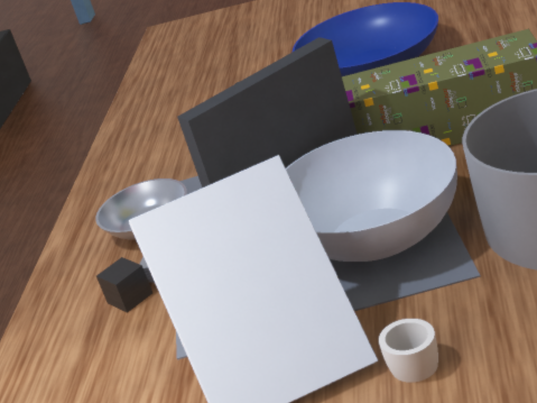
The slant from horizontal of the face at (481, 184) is 89 degrees.
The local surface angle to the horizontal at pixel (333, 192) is 45 degrees.
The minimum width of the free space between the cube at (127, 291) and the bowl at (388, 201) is 14.2 cm.
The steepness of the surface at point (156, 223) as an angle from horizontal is 52 degrees.
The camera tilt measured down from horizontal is 29 degrees.
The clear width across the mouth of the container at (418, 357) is 3.4 cm.
